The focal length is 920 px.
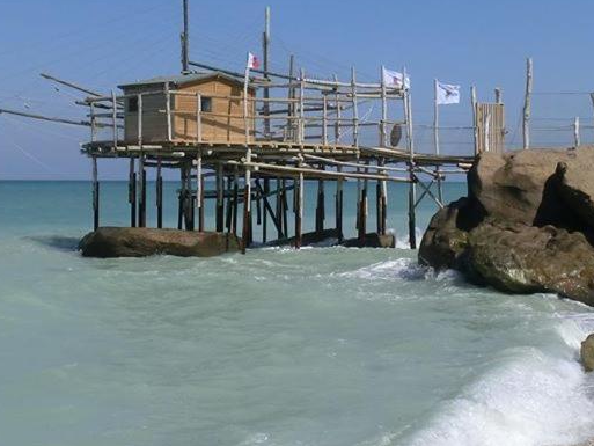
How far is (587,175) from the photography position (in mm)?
19106

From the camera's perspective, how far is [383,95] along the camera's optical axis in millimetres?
28412

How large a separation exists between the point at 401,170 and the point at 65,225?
30222 mm

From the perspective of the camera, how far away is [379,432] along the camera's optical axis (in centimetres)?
909

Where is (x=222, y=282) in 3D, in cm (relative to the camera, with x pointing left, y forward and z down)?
(165, 2051, 130)

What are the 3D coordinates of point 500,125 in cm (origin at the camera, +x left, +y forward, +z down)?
(-601, 2691, -287)

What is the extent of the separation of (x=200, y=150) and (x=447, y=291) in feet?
33.0

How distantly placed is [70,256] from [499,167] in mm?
13266

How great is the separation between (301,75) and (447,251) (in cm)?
1034

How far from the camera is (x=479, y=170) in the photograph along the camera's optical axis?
21073 mm

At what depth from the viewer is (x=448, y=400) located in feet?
33.1

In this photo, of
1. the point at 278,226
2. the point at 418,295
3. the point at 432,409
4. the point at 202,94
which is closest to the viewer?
the point at 432,409

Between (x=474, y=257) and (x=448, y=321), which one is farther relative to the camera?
(x=474, y=257)

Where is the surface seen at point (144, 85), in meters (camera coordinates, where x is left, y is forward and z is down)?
(4.50, 26.79, -4.06)

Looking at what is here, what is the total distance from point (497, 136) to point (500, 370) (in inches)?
656

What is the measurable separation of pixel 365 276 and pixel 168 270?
16.1ft

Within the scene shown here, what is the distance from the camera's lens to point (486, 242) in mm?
18833

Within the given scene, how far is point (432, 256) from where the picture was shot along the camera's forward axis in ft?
68.9

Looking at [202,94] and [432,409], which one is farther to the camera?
[202,94]

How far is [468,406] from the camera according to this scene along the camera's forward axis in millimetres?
9679

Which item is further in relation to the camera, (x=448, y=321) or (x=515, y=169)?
(x=515, y=169)

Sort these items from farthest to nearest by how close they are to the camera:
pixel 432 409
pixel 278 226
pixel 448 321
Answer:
pixel 278 226
pixel 448 321
pixel 432 409

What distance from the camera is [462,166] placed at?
28.4 meters
